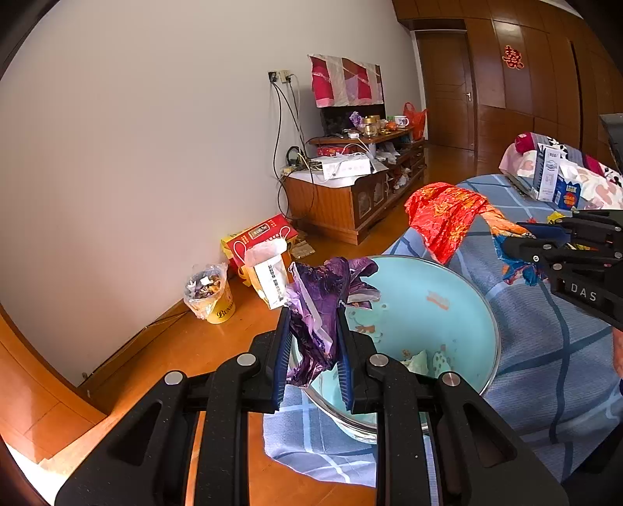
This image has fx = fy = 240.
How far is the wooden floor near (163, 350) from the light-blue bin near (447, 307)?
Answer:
about 1180 mm
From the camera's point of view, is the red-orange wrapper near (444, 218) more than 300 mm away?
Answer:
no
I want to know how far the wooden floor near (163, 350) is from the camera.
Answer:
about 939 mm
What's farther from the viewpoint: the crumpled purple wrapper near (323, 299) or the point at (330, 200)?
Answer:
the point at (330, 200)
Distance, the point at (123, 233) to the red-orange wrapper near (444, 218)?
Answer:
about 1146 mm
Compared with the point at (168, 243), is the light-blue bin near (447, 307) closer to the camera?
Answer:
yes
